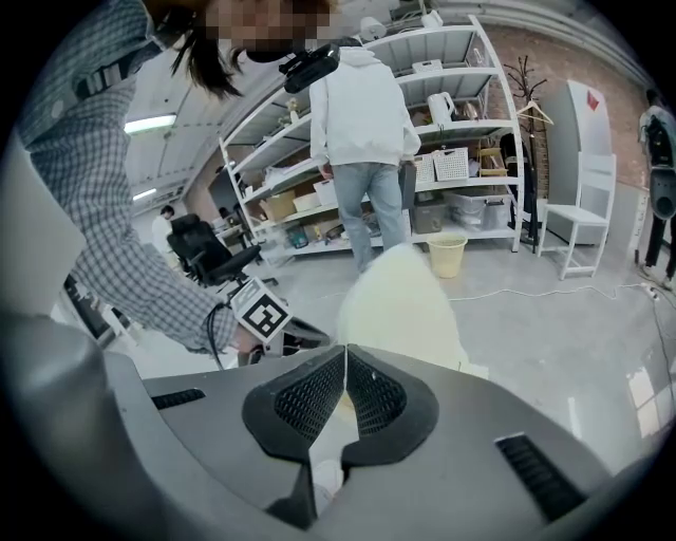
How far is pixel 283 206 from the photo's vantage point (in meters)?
1.64

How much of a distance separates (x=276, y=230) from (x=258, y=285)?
6.381ft

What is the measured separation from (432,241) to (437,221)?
28.6cm

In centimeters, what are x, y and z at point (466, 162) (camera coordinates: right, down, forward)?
(83.6, -75.3, 78.8)

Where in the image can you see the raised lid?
(399, 301)

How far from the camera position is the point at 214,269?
1.15m

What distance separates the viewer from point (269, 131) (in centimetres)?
167.3

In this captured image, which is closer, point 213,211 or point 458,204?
point 458,204

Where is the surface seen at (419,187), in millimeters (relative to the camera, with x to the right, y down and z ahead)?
(592, -660, 1075)

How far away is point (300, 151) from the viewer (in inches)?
71.71

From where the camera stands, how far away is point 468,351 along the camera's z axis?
558mm

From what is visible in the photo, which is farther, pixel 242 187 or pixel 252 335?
pixel 242 187

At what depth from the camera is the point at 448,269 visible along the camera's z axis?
969mm

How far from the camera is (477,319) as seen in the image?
0.66 meters

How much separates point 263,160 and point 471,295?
259.8 cm

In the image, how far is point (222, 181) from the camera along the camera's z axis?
6.767 ft

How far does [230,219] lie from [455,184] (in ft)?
12.44

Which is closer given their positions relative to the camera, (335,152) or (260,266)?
(335,152)
